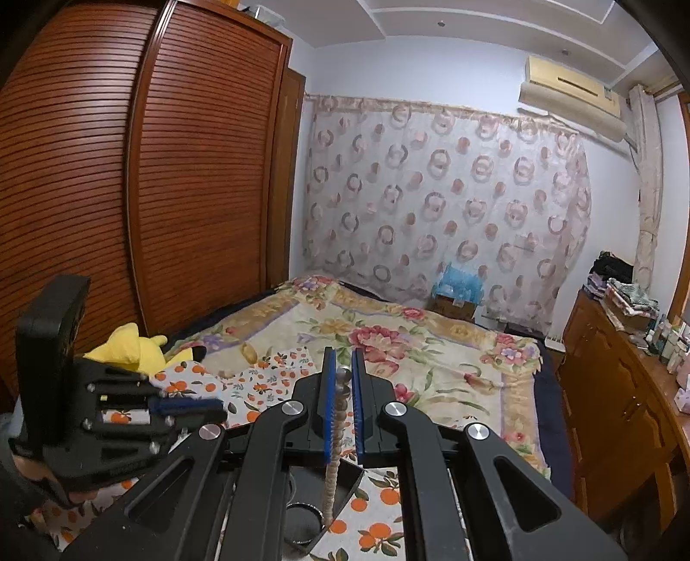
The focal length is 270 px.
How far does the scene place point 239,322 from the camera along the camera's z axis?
1.020 meters

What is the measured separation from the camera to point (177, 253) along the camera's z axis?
0.875 m

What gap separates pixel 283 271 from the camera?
7.502ft

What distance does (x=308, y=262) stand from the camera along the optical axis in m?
2.420

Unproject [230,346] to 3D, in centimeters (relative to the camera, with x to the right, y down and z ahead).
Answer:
(-40.6, 19.8, 87.9)

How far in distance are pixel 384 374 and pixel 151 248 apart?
96.2cm

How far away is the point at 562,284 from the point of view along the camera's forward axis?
1497 millimetres

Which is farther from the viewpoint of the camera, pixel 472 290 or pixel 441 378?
pixel 472 290

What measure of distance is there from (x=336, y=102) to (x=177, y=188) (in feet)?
5.466

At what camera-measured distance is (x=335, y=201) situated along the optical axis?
211.3 cm

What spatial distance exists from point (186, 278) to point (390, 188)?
1552mm

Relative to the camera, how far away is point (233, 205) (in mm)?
1072

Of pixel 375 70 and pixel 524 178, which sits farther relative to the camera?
pixel 375 70

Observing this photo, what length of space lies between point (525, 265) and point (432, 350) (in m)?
1.146

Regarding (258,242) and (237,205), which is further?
(258,242)

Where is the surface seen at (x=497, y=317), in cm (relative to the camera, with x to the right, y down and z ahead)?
(117.2, 19.9, 178.2)

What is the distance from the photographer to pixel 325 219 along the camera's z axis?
220.5 centimetres

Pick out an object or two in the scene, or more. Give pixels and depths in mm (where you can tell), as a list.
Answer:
- brown louvred wardrobe (130, 173): 583 mm
- dark tray (341, 483)
- round dark ring (302, 518)
